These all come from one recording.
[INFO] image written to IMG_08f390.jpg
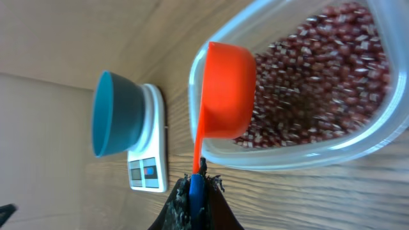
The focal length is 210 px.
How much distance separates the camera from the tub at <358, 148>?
About 98 mm.
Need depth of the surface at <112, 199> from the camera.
620 mm from the camera.
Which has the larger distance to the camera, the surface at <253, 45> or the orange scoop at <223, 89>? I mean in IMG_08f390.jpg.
The surface at <253, 45> lies farther out.
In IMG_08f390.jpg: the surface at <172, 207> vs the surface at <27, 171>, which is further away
That's the surface at <27, 171>.
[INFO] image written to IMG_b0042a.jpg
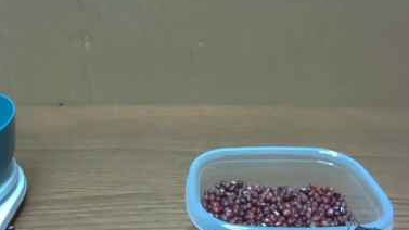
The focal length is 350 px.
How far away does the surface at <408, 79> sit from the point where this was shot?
Around 626 mm.
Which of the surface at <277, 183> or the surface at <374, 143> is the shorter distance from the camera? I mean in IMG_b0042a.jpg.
The surface at <277, 183> sits closer.
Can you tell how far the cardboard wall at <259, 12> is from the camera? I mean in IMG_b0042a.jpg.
Approximately 569 mm.
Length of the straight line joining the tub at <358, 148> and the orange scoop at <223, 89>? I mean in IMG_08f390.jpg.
Best guess: 70 mm.
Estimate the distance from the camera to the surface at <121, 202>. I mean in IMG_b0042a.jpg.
That's 386 mm.
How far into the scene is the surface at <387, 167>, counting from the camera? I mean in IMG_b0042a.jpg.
It's roughly 466 mm from the lens.
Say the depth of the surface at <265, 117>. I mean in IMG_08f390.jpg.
Estimated at 186 mm.
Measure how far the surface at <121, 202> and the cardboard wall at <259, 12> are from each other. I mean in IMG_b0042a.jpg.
Somewhere around 364 mm.
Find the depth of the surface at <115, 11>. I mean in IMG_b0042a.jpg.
The depth is 560 mm.
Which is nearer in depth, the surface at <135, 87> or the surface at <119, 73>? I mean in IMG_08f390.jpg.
It looks like the surface at <135, 87> is nearer.
